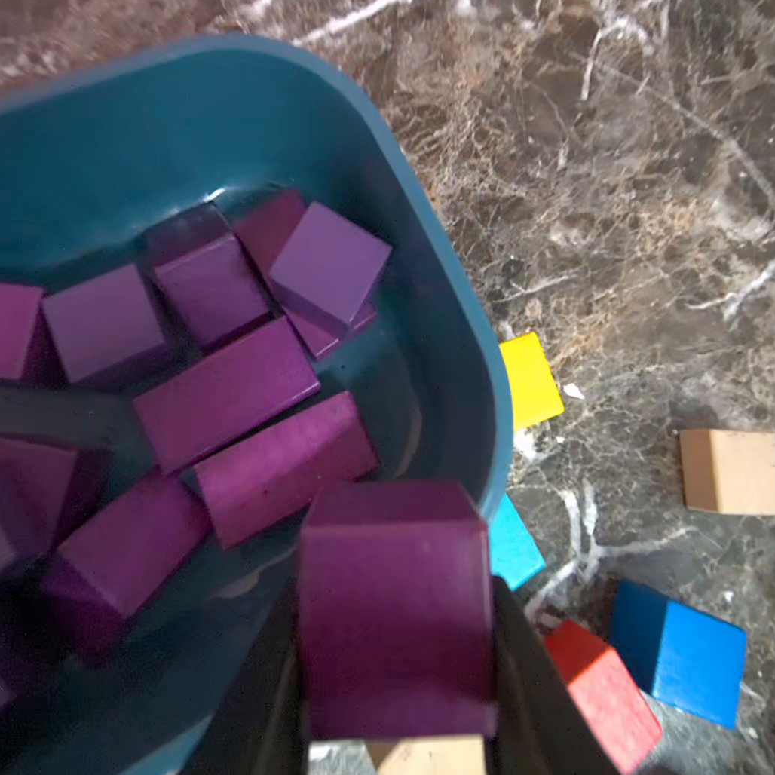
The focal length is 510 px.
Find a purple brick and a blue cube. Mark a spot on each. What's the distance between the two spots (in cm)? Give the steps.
Purple brick: pixel (396, 628), depth: about 7.7 cm
Blue cube: pixel (682, 650), depth: about 16.8 cm
Gap in the image plane: about 11.2 cm
Depth gap = 16.8 - 7.7 = 9.1 cm
Straight-line distance = sqrt(gap in the image plane^2 + depth gap^2) = sqrt(11.2^2 + 9.1^2) = 14.4 cm
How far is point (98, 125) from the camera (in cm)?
15.8
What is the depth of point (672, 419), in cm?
21.9
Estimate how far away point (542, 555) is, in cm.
18.5
